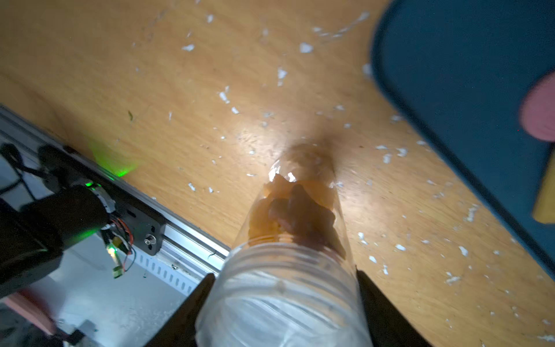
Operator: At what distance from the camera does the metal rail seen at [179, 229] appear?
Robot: Approximately 25.8 cm.
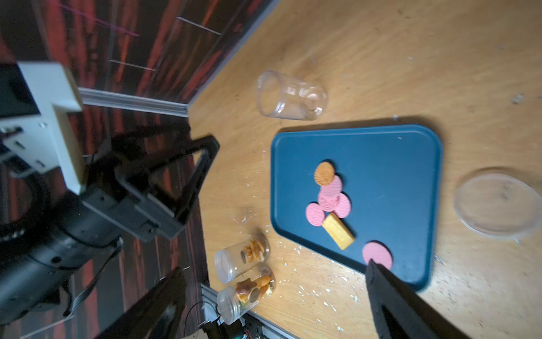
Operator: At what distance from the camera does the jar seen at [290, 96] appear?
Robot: Approximately 28.9 cm.
